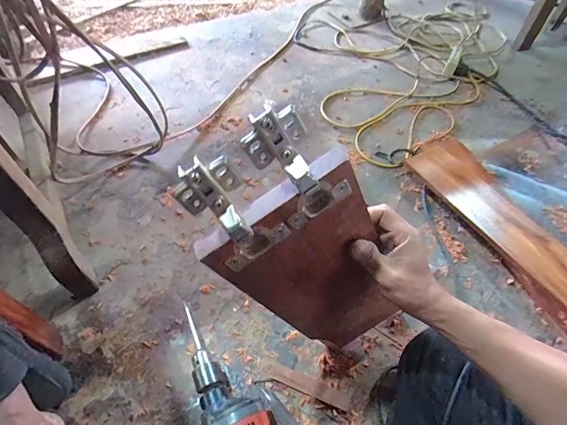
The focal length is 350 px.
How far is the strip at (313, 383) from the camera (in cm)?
57.2
